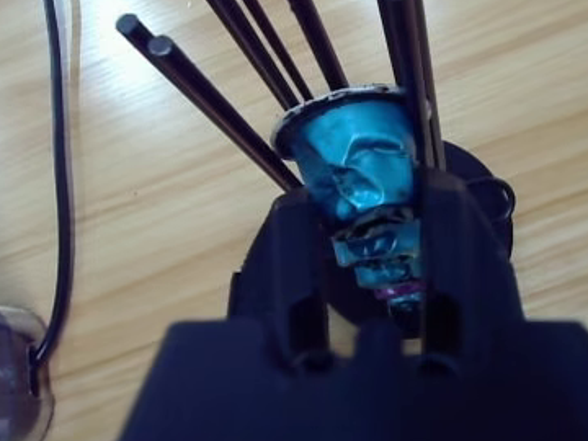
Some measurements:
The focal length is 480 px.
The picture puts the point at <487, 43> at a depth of 27.3 centimetres.
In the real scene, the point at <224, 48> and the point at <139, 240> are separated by 13.8 centimetres, point to point.
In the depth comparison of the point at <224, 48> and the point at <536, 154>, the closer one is the point at <536, 154>.
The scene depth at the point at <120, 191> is 32.9 centimetres.
